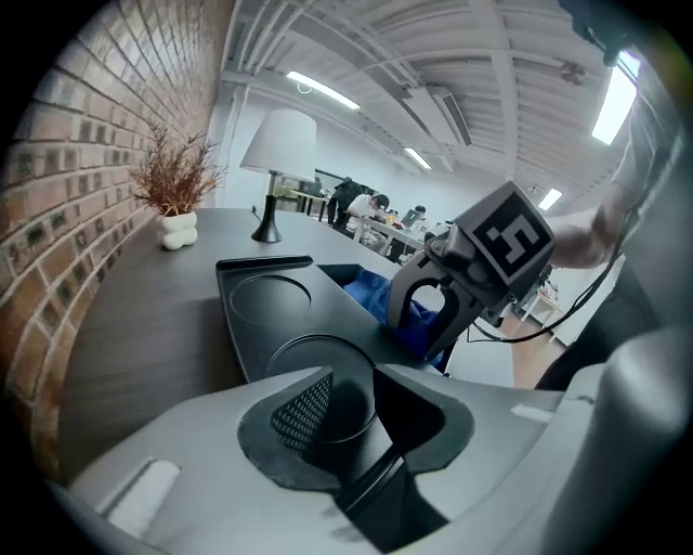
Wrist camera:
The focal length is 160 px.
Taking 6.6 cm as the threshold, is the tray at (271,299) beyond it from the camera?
yes
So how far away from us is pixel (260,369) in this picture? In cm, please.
~10 cm
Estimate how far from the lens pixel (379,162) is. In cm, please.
~396 cm
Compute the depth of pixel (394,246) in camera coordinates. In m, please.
~2.47 m
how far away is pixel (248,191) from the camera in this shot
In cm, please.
~274 cm
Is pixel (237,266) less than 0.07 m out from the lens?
no
